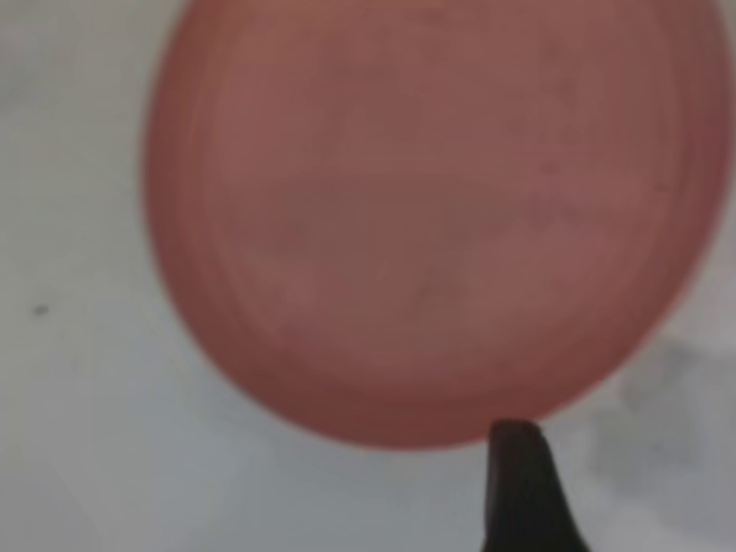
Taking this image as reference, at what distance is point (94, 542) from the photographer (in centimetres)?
31.0

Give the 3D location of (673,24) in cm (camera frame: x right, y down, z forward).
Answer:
(9.1, -7.5, 23.0)

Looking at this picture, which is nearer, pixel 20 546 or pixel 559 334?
pixel 559 334

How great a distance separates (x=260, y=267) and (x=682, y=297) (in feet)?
0.475

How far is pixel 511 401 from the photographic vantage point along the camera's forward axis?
0.805 feet

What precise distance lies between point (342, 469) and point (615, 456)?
0.304ft

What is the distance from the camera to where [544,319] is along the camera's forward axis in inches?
9.46

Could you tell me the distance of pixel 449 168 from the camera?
10.09 inches

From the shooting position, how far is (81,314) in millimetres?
317

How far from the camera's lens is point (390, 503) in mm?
260

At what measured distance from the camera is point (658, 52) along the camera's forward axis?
231 mm

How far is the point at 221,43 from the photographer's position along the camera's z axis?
294mm

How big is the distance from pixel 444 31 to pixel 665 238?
0.330ft

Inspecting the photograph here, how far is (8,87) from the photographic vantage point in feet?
1.117

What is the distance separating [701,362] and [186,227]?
0.188 m

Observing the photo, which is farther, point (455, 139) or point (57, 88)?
point (57, 88)

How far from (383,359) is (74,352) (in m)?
0.141

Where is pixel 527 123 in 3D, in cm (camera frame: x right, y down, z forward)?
(5.2, -5.0, 24.7)

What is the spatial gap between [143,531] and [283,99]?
179mm

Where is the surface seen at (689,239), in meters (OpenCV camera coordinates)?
(0.095, -0.011, 0.227)
